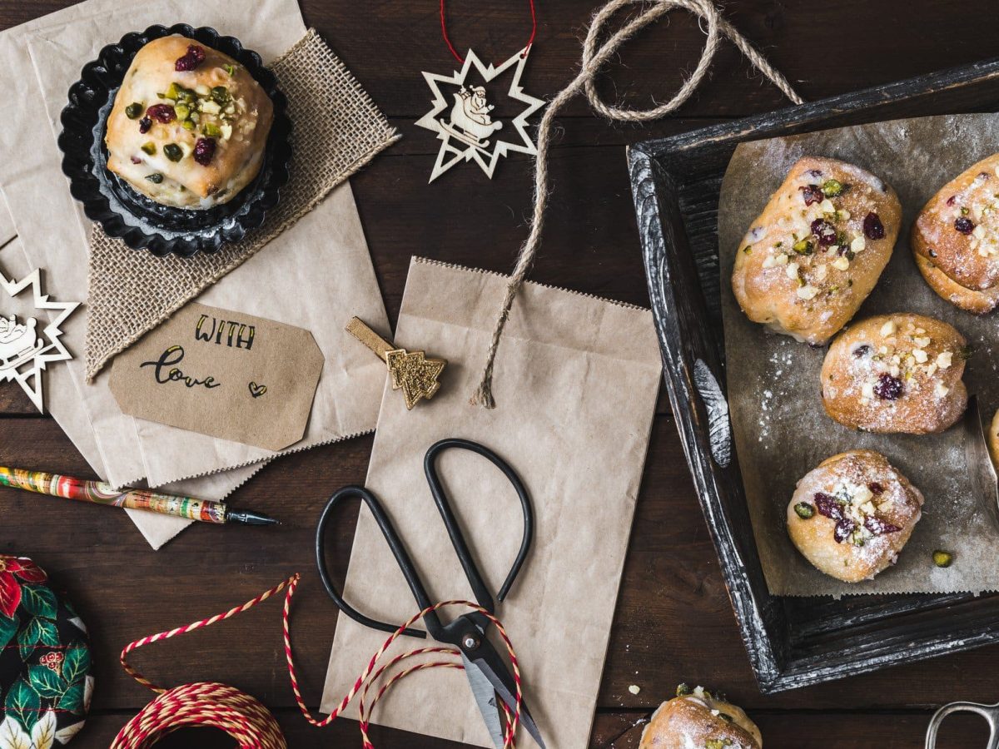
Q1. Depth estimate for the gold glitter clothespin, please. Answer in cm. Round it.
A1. The camera is 52 centimeters from the gold glitter clothespin.

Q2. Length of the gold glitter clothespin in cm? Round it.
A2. around 5 centimeters

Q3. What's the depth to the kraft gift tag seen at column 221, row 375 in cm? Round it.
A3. Depth: 53 centimeters.

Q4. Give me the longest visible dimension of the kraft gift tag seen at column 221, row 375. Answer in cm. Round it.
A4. Approximately 10 centimeters.

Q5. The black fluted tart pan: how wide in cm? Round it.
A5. The black fluted tart pan: about 10 centimeters.

